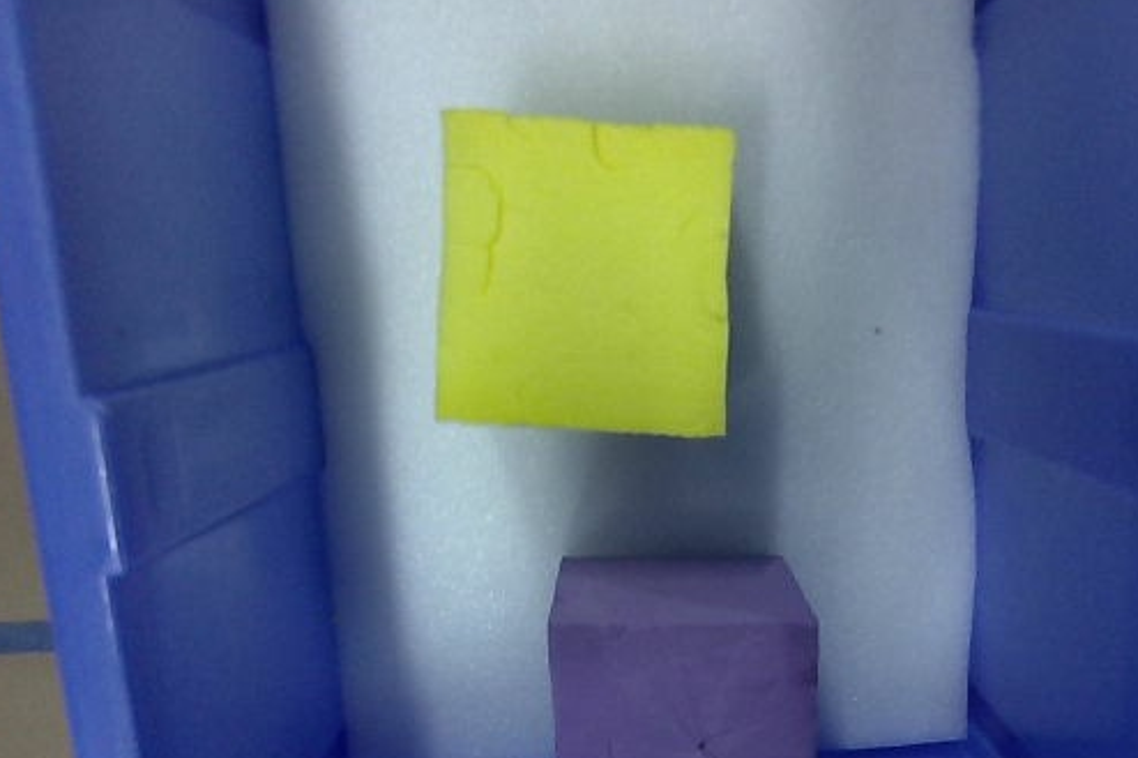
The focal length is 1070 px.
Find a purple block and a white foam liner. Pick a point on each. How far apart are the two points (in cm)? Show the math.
Purple block: at (687, 752), depth ≈ 23.1 cm
White foam liner: at (892, 427), depth ≈ 28.0 cm
Offset across the image ≈ 9.3 cm
Depth offset = 28.0 - 23.1 = 4.9 cm
Straight-line distance = sqrt(offset across the image^2 + depth offset^2) = sqrt(9.3^2 + 4.9^2) = 10.5 cm
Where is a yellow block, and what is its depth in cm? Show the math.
Location: (586, 270)
Opposite edges: (579, 430), (590, 123)
Span in pixels = sqrt((590 - 579)^2 + (430 - 123)^2) = 307 px
True span ≈ 6.2 cm
Depth = focal length * true span / span in pixels = 1070 * 6.2 / 307 = 21.6 cm
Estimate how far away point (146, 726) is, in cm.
18.9
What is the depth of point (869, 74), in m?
0.26
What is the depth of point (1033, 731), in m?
0.25
